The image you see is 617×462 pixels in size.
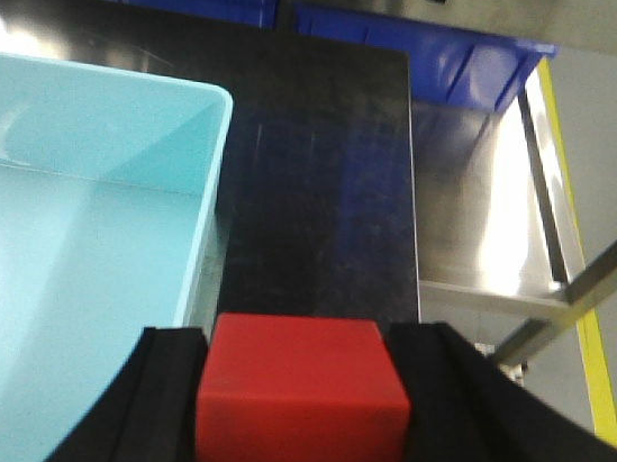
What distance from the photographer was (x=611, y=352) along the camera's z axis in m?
1.337

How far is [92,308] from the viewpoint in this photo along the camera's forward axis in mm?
350

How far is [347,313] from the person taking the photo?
1.260 ft

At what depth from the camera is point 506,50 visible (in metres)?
1.015

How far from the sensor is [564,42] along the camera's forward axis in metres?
0.505

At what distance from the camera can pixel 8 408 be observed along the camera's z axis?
313mm

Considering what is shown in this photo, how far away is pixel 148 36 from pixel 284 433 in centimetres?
48.6

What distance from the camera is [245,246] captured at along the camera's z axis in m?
0.397

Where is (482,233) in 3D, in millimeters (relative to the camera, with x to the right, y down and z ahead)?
(300, 3, 968)

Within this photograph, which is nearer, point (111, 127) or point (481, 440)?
point (481, 440)

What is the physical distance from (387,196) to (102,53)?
27.9 centimetres

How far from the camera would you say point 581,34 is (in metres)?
0.495

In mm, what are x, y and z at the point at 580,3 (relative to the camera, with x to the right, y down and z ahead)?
(229, -192, 471)

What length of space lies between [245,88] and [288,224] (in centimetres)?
14.7

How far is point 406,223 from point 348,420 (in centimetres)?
35.0

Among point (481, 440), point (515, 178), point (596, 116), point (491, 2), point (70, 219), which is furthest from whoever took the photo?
point (596, 116)

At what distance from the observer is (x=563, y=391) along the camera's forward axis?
50.08 inches

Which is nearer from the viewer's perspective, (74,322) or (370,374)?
(370,374)

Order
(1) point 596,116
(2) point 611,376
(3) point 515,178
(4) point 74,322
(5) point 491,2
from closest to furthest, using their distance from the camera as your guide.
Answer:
(4) point 74,322 < (5) point 491,2 < (3) point 515,178 < (2) point 611,376 < (1) point 596,116

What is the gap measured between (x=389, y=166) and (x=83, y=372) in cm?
27.5

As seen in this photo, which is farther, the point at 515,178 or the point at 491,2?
the point at 515,178

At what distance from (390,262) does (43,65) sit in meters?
0.263

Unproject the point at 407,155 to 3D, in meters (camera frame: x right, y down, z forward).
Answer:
(0.083, -0.064, 0.470)
